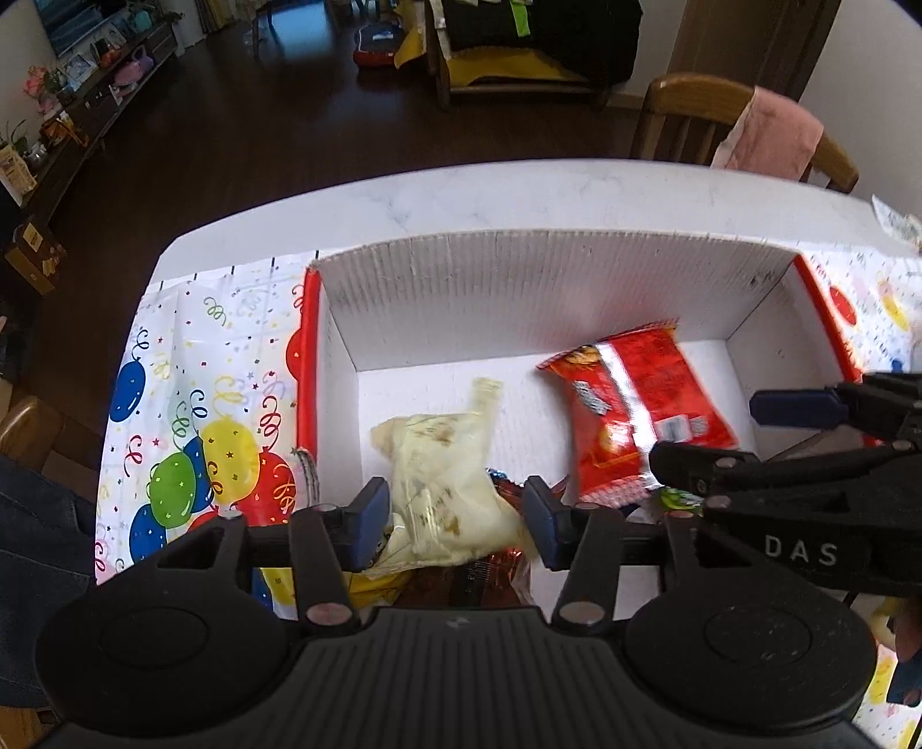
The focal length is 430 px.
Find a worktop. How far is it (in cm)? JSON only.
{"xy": [518, 190], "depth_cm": 35.1}
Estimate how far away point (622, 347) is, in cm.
24.1
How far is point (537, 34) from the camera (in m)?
1.21
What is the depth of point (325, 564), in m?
0.07
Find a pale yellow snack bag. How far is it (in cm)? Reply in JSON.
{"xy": [438, 461], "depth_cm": 14.8}
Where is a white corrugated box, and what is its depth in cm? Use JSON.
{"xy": [552, 277], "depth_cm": 21.4}
